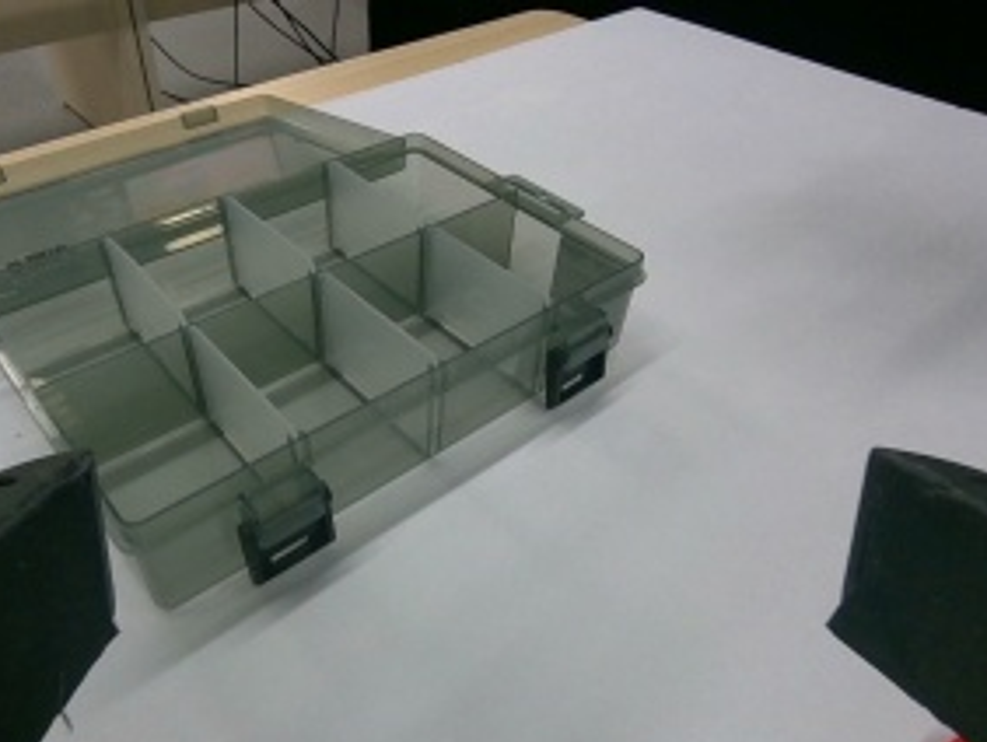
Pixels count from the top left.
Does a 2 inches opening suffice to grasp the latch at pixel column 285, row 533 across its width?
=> yes
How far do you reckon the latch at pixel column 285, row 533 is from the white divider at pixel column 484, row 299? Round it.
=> 11 centimetres
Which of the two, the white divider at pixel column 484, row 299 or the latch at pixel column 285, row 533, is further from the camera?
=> the white divider
